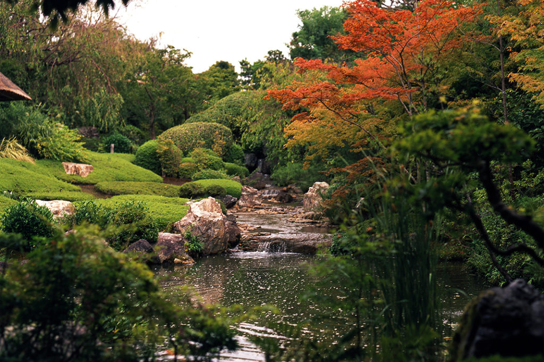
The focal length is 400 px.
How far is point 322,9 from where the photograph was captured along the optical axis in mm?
29969

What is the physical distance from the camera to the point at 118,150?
22.1m

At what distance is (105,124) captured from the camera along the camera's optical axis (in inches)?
714

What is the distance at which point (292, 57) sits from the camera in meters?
29.0

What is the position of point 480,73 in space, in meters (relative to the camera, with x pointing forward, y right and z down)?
(7.58, 3.92, -2.02)

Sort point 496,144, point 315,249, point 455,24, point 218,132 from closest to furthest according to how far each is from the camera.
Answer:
point 496,144 < point 455,24 < point 315,249 < point 218,132

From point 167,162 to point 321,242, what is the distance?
446 inches

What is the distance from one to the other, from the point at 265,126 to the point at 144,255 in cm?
1481

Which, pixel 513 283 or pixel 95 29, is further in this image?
pixel 95 29

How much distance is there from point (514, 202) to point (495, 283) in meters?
1.51

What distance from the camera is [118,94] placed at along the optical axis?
17.2 m

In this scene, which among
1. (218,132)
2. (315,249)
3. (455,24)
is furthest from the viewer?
(218,132)

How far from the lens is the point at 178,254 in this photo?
8305 mm

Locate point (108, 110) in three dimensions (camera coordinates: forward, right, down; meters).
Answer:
(17.33, -7.04, -3.01)

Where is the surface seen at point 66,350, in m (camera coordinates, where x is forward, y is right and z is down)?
(2.24, -1.14, 0.94)

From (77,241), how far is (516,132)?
2.33m

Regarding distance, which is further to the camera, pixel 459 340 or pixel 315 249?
pixel 315 249

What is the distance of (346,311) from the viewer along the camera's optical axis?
13.3 ft

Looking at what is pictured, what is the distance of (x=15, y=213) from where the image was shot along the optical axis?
22.7ft

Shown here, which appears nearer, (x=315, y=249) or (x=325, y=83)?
(x=325, y=83)

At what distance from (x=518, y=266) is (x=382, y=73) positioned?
14.9 ft

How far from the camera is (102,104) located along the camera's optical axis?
17031 mm

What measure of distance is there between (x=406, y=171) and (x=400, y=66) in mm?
5425
